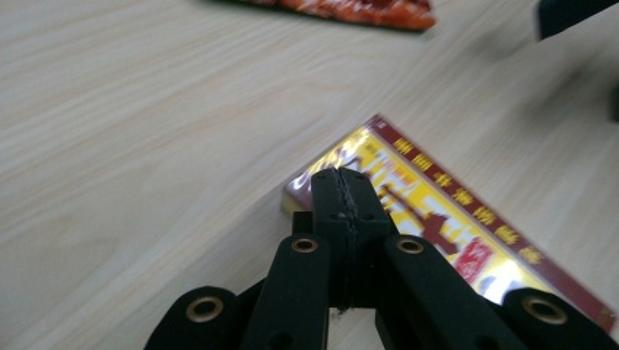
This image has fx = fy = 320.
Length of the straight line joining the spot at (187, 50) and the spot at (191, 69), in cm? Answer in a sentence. The spot at (187, 50) and the spot at (191, 69) are 1.6 centimetres apart.
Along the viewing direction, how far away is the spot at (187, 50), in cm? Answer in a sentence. In camera coordinates, the spot at (187, 50) has a depth of 18.2 centimetres.
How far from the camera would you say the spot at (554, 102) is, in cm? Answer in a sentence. The spot at (554, 102) appears at a camera distance of 19.7 centimetres.
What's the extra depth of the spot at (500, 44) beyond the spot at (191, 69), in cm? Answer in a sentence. The distance from the camera to the spot at (500, 44) exceeds that to the spot at (191, 69) by 4.2 centimetres.
